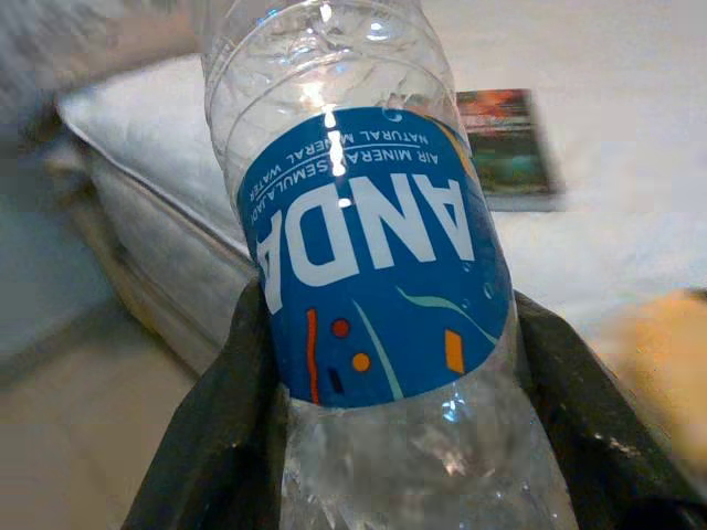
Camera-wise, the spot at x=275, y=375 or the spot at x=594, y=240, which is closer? the spot at x=275, y=375
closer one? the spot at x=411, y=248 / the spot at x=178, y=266 the spot at x=411, y=248
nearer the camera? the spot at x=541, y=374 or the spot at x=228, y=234 the spot at x=541, y=374
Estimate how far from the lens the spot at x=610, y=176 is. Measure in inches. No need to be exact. roughly 15 inches
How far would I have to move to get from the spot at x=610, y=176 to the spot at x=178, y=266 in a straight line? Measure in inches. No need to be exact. roughly 22 inches
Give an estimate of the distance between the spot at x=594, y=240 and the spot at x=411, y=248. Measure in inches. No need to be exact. roughly 12 inches
